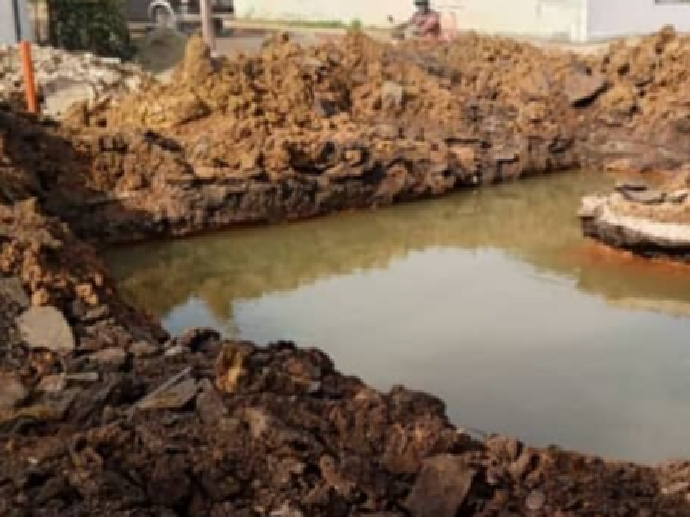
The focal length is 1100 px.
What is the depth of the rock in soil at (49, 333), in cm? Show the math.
Endpoints: (17, 331), (73, 331)
Physical size ≈ 31.2 cm
Size in pixels = 73 - 17 = 56 px
Depth = focal length · physical size / size in pixels = 1100 · 31.2 / 56 = 612.9 cm
